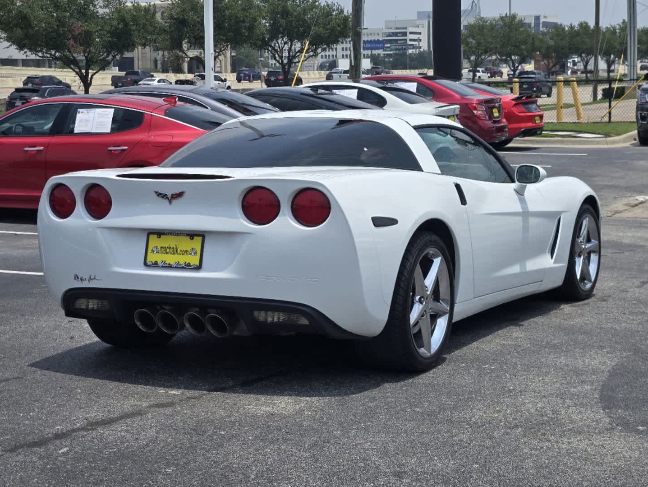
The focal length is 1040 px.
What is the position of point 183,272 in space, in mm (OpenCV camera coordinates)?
(-668, 137, 4944)

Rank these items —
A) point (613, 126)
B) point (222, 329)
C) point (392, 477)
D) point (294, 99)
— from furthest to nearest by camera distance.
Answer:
point (613, 126), point (294, 99), point (222, 329), point (392, 477)

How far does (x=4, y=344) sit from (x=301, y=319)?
6.96 feet

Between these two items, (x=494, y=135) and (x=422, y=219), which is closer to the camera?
(x=422, y=219)

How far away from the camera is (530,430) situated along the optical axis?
14.2 ft

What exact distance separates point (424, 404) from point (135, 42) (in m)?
56.8

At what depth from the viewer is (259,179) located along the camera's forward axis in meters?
4.81

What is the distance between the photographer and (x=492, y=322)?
6.70 meters

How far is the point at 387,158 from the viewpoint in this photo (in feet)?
18.5

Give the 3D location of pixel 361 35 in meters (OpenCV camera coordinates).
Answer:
(1.01, -5.61, 28.13)

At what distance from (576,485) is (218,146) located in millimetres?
2993

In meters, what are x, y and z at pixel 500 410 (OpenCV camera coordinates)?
(0.78, 0.74, 4.63)

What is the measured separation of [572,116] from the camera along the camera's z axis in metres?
31.8

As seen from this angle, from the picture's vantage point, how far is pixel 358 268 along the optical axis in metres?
4.74

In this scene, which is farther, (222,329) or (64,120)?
(64,120)

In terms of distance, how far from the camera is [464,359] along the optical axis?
5634mm

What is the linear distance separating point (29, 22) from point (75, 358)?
52071 mm

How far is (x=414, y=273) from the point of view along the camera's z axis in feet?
16.9

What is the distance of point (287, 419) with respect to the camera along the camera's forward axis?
4.51 m

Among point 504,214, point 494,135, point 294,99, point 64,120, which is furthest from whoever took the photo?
point 494,135

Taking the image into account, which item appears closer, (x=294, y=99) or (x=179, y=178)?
(x=179, y=178)

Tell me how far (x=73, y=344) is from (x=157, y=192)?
1.50 meters

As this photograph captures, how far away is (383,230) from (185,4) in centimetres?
6563
